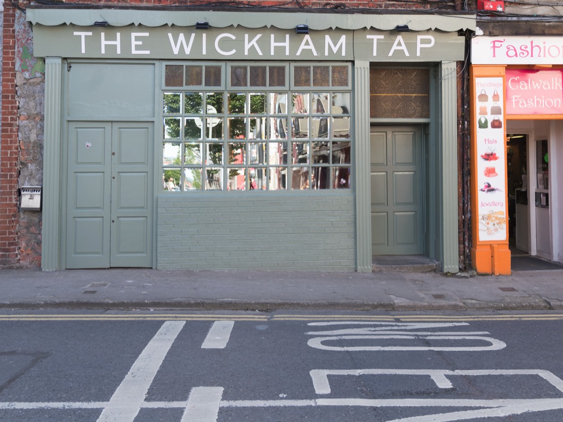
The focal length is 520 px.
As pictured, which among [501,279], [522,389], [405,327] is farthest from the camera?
[501,279]

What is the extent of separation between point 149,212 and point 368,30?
4996mm

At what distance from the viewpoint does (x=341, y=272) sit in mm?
9201

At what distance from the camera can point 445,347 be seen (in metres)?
5.45

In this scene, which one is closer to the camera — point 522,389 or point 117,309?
point 522,389

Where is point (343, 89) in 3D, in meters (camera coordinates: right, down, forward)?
(1.11, -2.16, 9.36)

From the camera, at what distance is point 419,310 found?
7.23m

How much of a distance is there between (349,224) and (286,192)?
1.26 meters

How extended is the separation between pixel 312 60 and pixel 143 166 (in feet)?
11.6

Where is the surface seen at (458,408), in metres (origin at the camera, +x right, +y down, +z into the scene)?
(1.33, 1.48, 3.96)

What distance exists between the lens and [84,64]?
29.8ft

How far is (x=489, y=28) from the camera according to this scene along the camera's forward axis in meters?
9.24

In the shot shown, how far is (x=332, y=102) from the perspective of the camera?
30.8 ft

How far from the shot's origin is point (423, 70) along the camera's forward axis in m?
9.70

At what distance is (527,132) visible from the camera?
1097 centimetres

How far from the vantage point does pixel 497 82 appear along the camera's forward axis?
9.28 metres

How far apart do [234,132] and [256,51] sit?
1.45 metres

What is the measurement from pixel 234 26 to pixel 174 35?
1.04m

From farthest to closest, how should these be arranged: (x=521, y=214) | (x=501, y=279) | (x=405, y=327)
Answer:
1. (x=521, y=214)
2. (x=501, y=279)
3. (x=405, y=327)

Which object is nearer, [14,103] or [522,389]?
[522,389]

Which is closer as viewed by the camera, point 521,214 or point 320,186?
point 320,186

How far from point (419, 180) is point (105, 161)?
5842 millimetres

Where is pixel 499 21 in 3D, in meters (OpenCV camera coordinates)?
(3.82, -3.31, 9.24)
